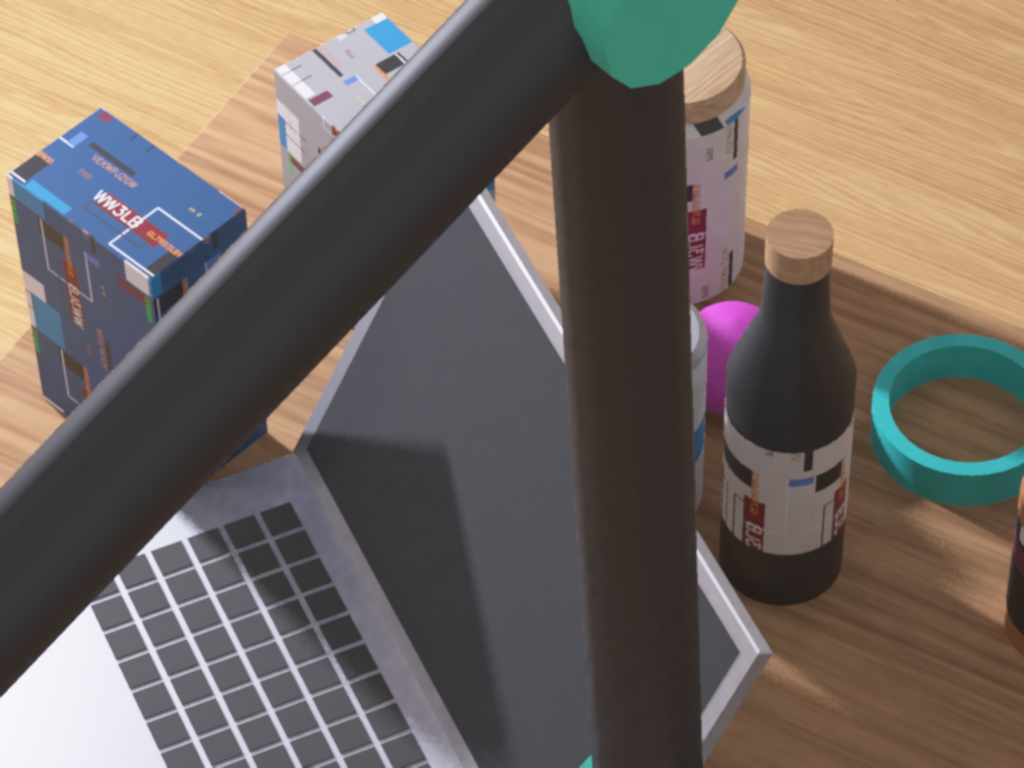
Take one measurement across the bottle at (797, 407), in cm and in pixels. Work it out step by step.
Real size ≈ 5.9 cm
Endpoints: (725, 404), (854, 410)
Size in pixels = √((854 - 725)² + (410 - 404)²) = 129 px
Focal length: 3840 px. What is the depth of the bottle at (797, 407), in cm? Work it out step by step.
Depth = focal length · real size / size in pixels = 3840 · 5.9 / 129 = 175.6 cm
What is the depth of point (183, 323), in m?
1.142
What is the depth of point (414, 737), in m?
1.787
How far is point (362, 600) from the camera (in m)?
1.841
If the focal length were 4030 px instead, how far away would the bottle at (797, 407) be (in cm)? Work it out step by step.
Depth = focal length · real size / size in pixels = 4030 · 5.9 / 129 = 184.3 cm
